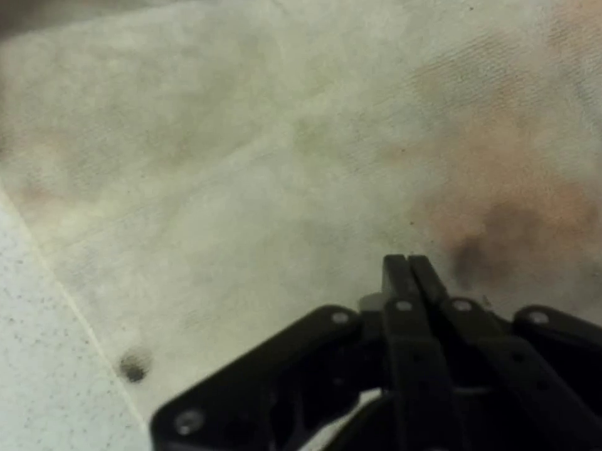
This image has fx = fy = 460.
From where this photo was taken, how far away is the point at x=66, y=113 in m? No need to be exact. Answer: 0.21
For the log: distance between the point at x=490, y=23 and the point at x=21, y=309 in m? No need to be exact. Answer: 0.26
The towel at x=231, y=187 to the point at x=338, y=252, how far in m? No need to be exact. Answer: 0.06
